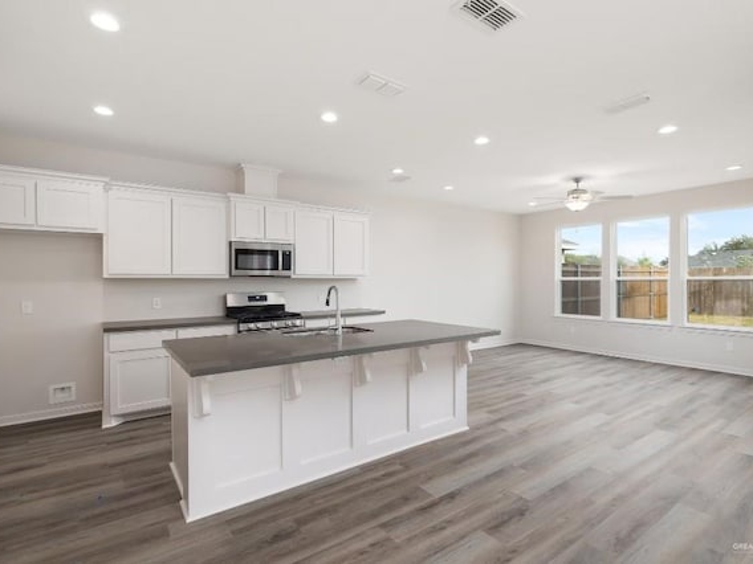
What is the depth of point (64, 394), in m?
4.047
